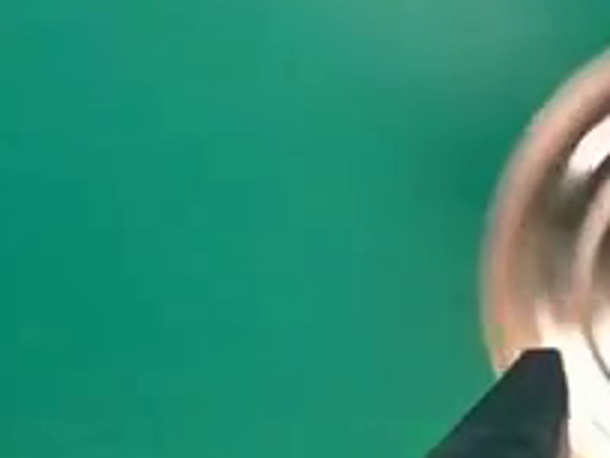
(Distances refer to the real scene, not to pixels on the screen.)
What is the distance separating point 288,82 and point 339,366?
62mm

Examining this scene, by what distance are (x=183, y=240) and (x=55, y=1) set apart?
5.7cm

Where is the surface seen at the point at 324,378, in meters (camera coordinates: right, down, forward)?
(0.005, 0.033, 0.219)

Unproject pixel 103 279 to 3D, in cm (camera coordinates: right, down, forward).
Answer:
(-4.3, 1.1, 23.4)

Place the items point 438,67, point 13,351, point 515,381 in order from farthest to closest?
1. point 13,351
2. point 438,67
3. point 515,381

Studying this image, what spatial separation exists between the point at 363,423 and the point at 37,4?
113 millimetres

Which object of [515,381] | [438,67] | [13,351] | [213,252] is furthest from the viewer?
[13,351]

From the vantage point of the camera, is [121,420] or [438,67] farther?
[121,420]

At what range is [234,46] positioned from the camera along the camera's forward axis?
0.211 m

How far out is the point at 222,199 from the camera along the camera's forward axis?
0.219 m

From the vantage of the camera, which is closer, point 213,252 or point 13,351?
point 213,252

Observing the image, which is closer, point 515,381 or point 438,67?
point 515,381

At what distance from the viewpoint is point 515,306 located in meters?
0.160

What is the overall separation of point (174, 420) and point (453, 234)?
80 millimetres

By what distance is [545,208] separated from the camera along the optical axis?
155 millimetres

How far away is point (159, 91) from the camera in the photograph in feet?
0.718

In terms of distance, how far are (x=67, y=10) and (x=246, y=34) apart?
0.040 meters

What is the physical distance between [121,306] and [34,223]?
27mm

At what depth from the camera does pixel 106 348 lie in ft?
0.780

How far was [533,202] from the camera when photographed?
155mm

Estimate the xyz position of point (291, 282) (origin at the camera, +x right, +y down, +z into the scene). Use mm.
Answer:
(-2, 12, 217)

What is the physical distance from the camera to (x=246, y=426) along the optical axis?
229 millimetres

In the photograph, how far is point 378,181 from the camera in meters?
0.205
